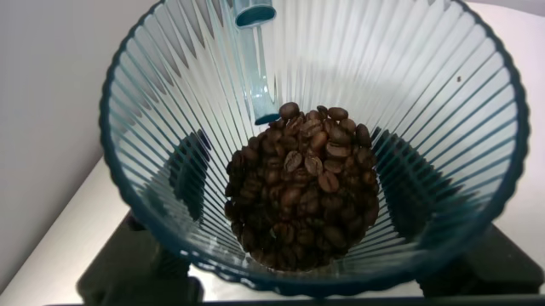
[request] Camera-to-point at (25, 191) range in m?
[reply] Around 0.150 m.
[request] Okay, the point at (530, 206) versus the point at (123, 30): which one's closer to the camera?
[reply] Closer: the point at (530, 206)
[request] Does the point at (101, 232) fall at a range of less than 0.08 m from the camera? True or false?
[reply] false
